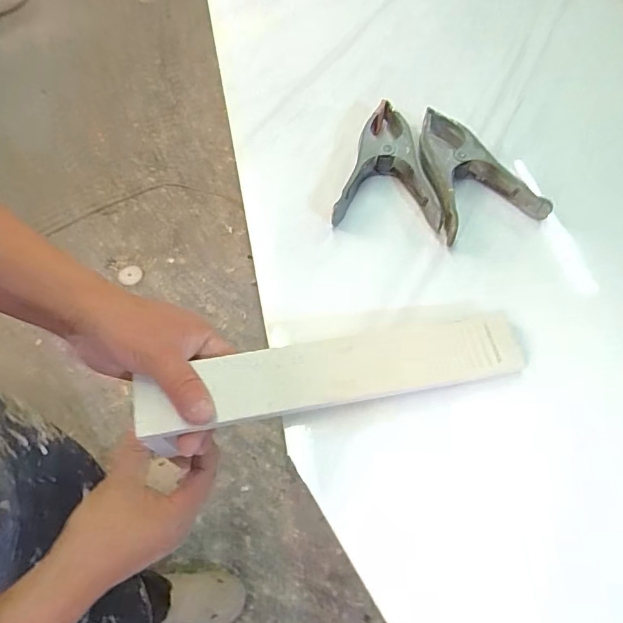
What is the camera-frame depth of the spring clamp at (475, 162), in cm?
45.8
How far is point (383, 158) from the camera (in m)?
0.453
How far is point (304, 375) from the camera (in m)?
0.341
